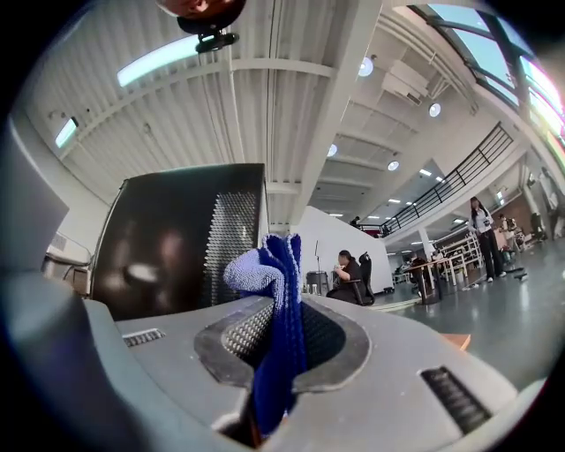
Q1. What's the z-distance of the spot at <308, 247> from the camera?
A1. 3.77 meters

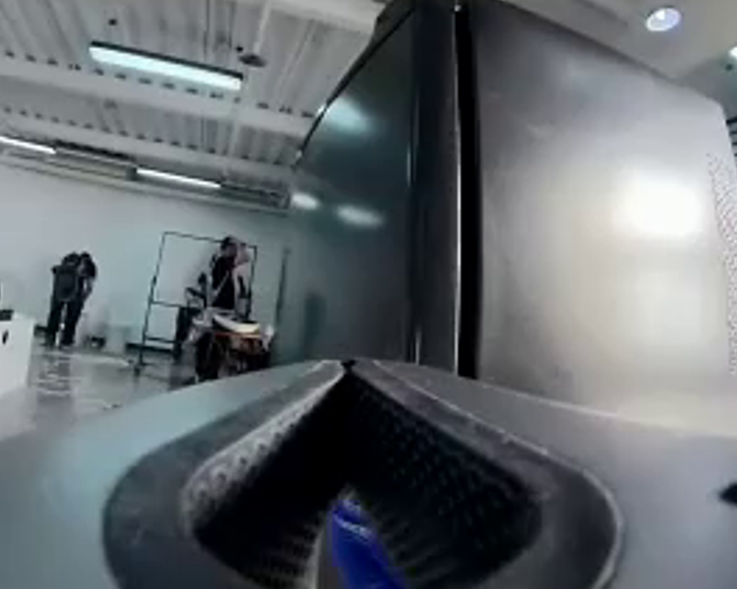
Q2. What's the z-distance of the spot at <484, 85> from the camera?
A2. 0.24 meters

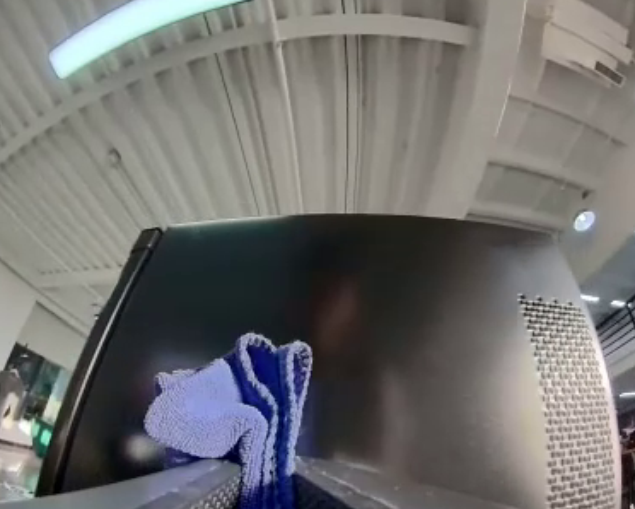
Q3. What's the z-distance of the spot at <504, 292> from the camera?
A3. 0.15 meters

